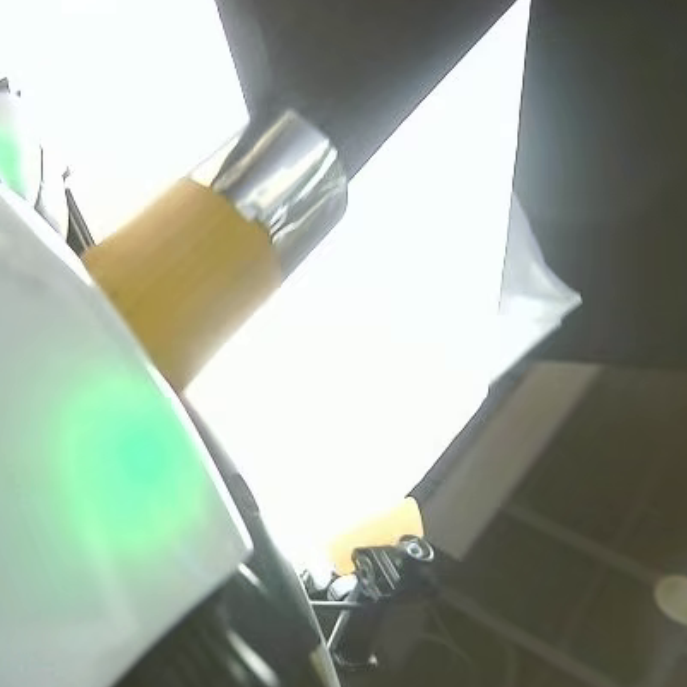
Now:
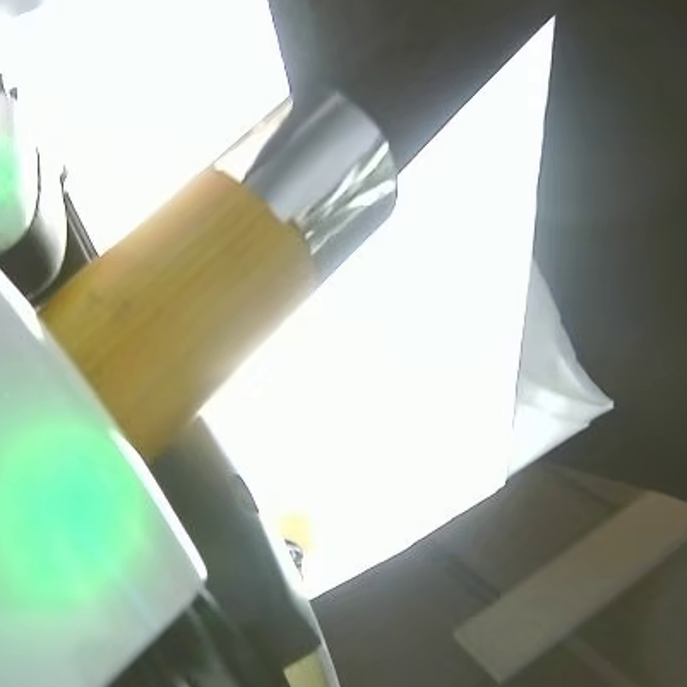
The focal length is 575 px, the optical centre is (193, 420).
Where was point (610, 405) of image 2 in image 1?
[578, 298]
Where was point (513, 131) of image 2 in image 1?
[504, 37]
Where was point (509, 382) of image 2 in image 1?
[493, 298]
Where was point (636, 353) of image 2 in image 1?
[605, 246]
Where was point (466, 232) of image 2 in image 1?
[462, 155]
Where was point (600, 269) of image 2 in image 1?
[575, 170]
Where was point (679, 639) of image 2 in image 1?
[592, 478]
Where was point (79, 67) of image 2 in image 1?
[79, 27]
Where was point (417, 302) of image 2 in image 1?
[421, 239]
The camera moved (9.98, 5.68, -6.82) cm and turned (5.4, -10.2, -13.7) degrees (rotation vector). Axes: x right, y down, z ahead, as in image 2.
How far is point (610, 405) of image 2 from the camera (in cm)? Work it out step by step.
In image 1: (578, 298)
Lens distortion: too large to triangulate
Depth by eye ~ 65.5 cm
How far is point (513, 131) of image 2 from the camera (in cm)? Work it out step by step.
In image 1: (504, 37)
Lens distortion: too large to triangulate
Depth by eye ~ 44.6 cm
